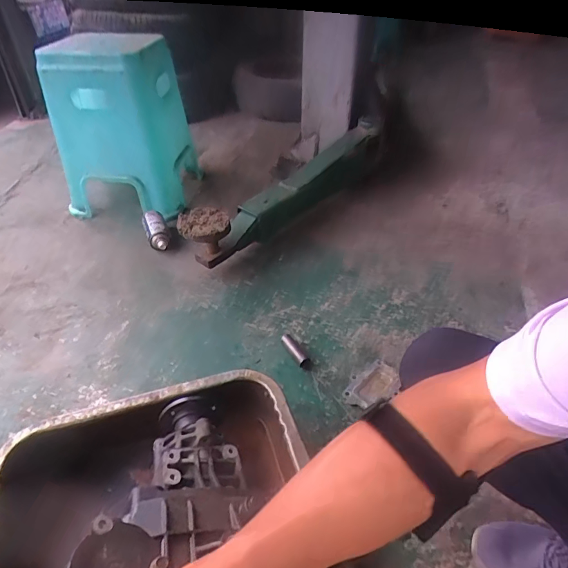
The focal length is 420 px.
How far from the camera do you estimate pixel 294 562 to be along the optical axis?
25.1 centimetres

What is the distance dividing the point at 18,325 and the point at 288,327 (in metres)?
0.628

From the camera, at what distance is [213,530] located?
1.524ft

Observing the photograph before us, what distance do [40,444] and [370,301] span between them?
72.1cm

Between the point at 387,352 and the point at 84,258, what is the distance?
0.823 meters

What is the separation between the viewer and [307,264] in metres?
1.113

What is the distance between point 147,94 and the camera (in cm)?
105.3

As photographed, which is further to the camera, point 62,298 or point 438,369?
point 62,298

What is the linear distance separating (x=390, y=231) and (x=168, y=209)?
2.217 ft

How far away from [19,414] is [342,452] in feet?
2.380

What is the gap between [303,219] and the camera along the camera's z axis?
112.0 cm

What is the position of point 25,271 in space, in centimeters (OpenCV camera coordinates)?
(-68.3, -3.4, 110.1)

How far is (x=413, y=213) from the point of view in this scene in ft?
4.475

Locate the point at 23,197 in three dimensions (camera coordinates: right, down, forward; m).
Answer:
(-0.828, -0.273, 1.319)

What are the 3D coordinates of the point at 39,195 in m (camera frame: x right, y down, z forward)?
(-0.782, -0.284, 1.331)

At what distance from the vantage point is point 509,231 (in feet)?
4.139

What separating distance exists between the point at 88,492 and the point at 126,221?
767 mm

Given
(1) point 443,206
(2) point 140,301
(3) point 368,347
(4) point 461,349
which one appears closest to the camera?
(4) point 461,349

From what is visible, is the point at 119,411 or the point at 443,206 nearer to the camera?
the point at 119,411

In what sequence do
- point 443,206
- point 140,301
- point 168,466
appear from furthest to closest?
1. point 443,206
2. point 140,301
3. point 168,466

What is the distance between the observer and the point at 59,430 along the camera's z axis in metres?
0.627

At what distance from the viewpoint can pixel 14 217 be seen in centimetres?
127.2

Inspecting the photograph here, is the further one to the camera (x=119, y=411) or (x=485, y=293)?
(x=485, y=293)
